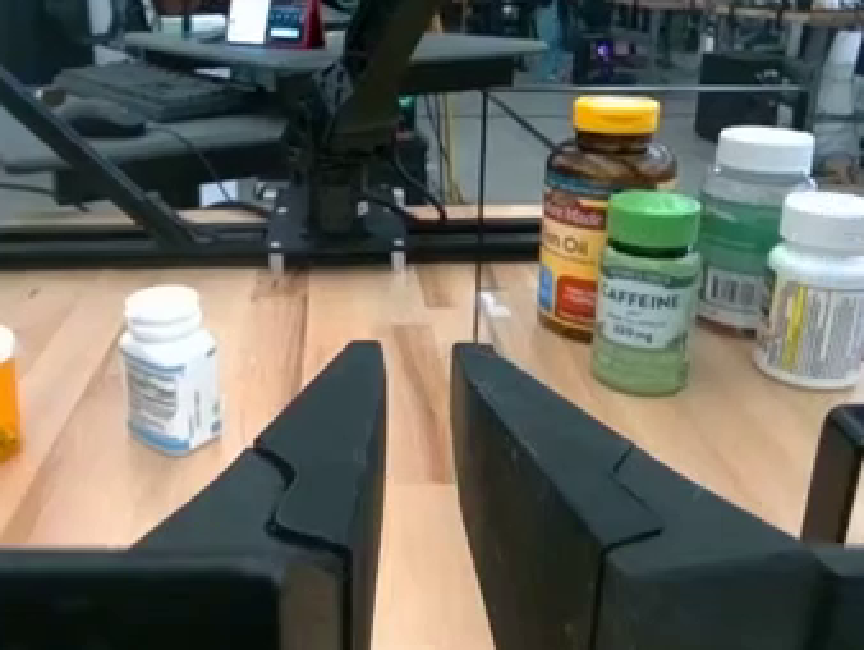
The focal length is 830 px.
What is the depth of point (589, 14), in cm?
476.4
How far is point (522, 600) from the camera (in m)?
0.078
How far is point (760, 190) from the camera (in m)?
0.460
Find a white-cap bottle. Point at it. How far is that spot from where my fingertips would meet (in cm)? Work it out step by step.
Where the fingertips would meet: pixel (427, 370), depth ≈ 10.9 cm
White-cap bottle: pixel (821, 264), depth ≈ 40.8 cm
Forward = object depth − fingertip depth = 40.8 − 10.9 = 29.9 cm
Right of the fingertips ≈ 22.4 cm
Down from the fingertips ≈ -0.1 cm
Distance = √(forward² + right² + down²) = √(29.9² + 22.4² + (-0.1)²) = 37.4 cm
